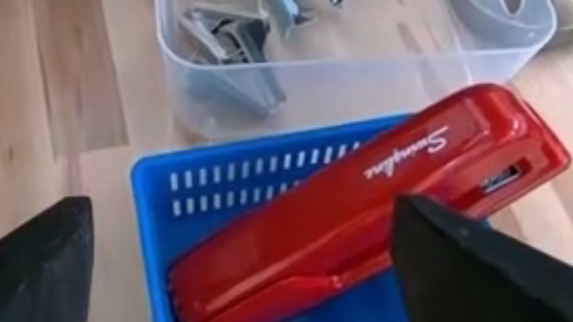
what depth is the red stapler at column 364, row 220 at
26.9 cm
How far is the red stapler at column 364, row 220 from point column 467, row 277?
18.0 cm
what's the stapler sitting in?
It's sitting in the blue plastic basket.
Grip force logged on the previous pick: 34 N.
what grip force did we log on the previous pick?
The logged grip force was 34 N.
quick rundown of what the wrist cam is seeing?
A red stapler lies in a blue plastic basket on a wooden surface, with a clear bin of small metal items behind it and dark gripper fingers at the edges.
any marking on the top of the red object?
Yes, it has "Swingline" written in white script.
